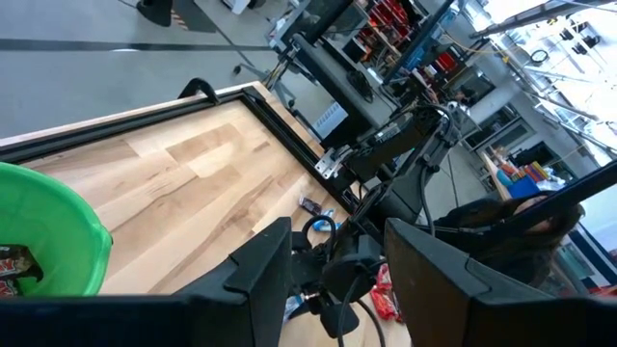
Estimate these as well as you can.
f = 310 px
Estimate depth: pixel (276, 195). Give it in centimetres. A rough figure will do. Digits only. 71
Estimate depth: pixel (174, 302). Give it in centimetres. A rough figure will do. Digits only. 4
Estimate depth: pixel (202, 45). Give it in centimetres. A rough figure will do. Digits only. 272
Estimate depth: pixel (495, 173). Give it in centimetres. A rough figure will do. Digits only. 301
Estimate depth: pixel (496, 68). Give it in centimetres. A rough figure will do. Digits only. 464
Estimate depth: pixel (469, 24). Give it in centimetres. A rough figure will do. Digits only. 460
